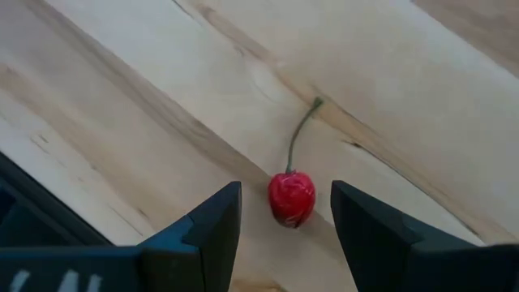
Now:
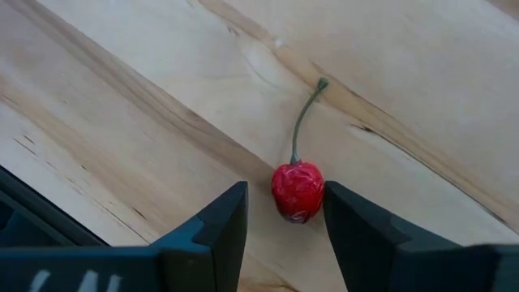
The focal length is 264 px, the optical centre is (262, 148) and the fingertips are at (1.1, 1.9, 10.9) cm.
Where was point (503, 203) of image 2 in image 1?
[475, 217]
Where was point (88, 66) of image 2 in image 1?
[103, 73]
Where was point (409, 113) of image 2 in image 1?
[393, 131]
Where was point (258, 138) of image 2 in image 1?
[257, 148]
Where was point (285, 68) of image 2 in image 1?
[285, 86]
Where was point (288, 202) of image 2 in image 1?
[282, 207]
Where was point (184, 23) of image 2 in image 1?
[195, 41]
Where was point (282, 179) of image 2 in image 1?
[278, 186]
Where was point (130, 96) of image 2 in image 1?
[141, 103]
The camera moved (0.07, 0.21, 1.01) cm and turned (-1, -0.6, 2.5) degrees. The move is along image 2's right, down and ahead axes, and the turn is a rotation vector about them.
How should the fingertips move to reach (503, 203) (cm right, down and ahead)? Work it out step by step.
In image 1: (475, 217)
Lens distortion: small
With the camera's turn undone = (475, 217) rotated by (1, 0.6, -2.5) degrees = (481, 203)
Shift in x = 481 - 503 = -22 px
Pixels from centre = 481 - 262 = 219 px
Depth = (focal length * move right - pixels from centre * move ahead) / shift = (264 * 0.07 - 219 * 1.01) / (-22) = (18.48 - 221.19) / (-22) = -202.71 / (-22) = 9.2 cm
Right of the camera = (x - centre x) * depth / focal length = (503 - 262) * 9.2 / 264 = 8.4 cm
Down from the camera = (y - centre y) * depth / focal length = (203 - 148) * 9.2 / 264 = 1.9 cm
Offset = (right, down, depth) - fingertips = (8.4, 1.9, 9.2) - (1.1, 1.9, 10.9) = (7.3, 0.0, -1.7) cm
Between the fingers? no
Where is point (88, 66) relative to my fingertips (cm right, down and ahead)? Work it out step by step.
In image 1: (103, 73)
Lens distortion: small
With the camera's turn undone = (103, 73) rotated by (1, 0.6, -2.5) degrees = (103, 75)
Shift in x = 103 - 88 = 15 px
Pixels from centre = 103 - 262 = -159 px
Depth = (focal length * move right - pixels from centre * move ahead) / shift = (264 * 0.07 - (-159) * 1.01) / 15 = (18.48 - (-160.59)) / 15 = 179.07 / 15 = 11.9 cm
Right of the camera = (x - centre x) * depth / focal length = (88 - 262) * 11.9 / 264 = -7.8 cm
Down from the camera = (y - centre y) * depth / focal length = (66 - 148) * 11.9 / 264 = -3.7 cm
Offset = (right, down, depth) - fingertips = (-7.8, -3.7, 11.9) - (1.1, 1.9, 10.9) = (-8.9, -5.6, 1.0) cm
Between the fingers? no
